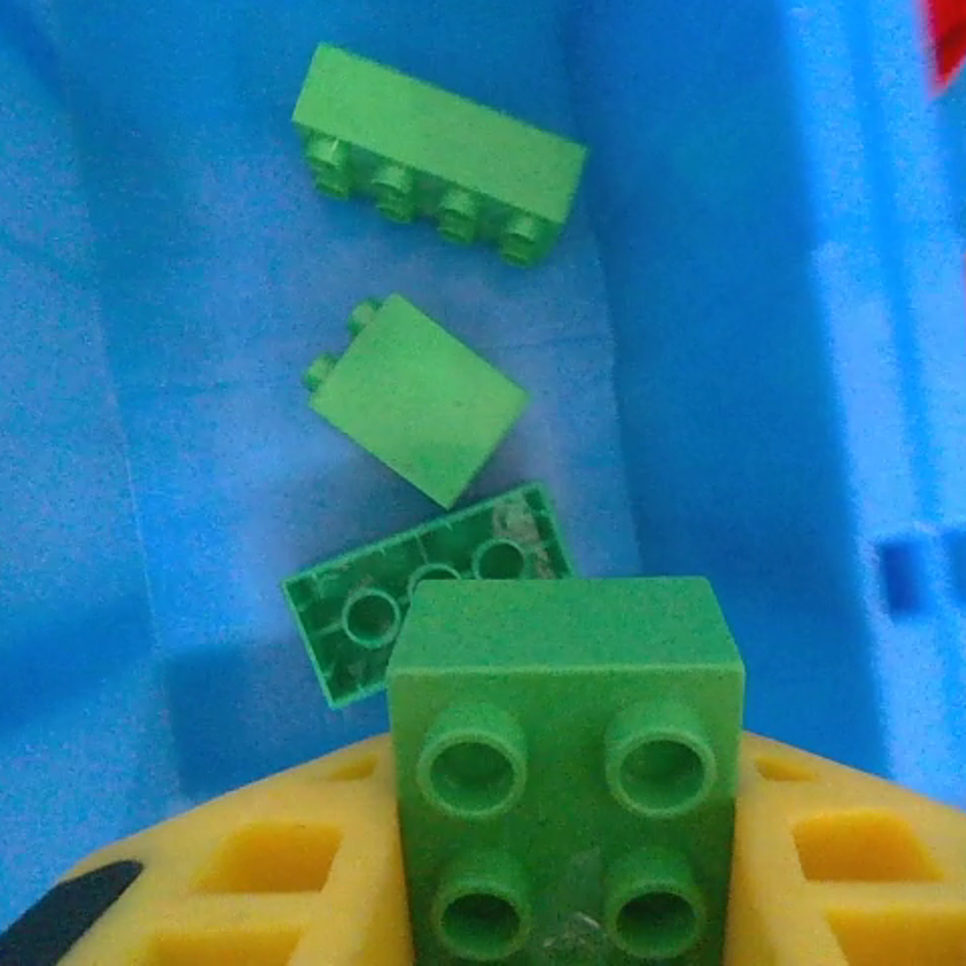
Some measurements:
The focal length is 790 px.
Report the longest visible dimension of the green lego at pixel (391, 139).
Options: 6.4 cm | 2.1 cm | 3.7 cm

6.4 cm

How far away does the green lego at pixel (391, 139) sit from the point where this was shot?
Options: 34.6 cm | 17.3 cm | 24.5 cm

17.3 cm

